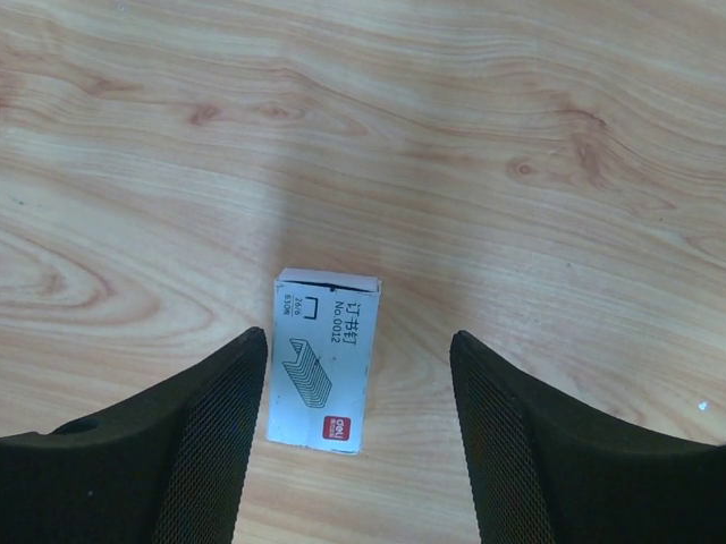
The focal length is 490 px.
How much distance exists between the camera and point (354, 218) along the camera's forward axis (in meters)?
0.153

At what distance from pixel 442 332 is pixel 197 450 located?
3.69 inches

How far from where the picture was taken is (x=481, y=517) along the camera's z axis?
11.0 cm

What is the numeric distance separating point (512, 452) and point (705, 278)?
10.6 centimetres

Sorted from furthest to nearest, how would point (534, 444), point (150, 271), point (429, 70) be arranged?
point (150, 271)
point (429, 70)
point (534, 444)

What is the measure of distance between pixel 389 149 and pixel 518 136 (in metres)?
0.038

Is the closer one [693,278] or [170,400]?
[170,400]

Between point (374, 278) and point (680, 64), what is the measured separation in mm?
105

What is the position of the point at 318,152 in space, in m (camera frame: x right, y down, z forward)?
(-0.014, -0.036, 0.149)

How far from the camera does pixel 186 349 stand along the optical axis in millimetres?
168

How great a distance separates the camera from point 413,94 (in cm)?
14.3

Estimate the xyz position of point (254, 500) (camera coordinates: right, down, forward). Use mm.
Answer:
(-41, 86, 182)

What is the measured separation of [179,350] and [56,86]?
3.60 inches

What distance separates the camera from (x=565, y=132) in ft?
0.470

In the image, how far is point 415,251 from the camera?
0.507 ft

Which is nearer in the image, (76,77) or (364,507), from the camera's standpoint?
(76,77)

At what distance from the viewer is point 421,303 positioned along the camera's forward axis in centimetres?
15.9

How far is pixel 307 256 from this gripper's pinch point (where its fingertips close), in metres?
0.031

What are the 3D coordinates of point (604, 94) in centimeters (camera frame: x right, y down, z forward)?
(6.9, -5.1, 14.0)

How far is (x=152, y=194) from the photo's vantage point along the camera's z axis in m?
0.155

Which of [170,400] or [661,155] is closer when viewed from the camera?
[170,400]

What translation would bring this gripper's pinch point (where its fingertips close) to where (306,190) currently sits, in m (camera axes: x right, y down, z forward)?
(-0.016, -0.045, 0.003)

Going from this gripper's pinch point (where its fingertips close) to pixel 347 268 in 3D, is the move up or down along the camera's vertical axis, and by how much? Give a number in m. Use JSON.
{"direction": "up", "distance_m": 0.021}

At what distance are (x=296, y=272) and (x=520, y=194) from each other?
7.2cm

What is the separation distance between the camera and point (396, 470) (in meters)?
0.175

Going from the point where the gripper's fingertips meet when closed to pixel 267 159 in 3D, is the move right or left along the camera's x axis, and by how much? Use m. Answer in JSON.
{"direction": "left", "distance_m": 0.027}

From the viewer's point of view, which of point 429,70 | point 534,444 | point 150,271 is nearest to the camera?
point 534,444
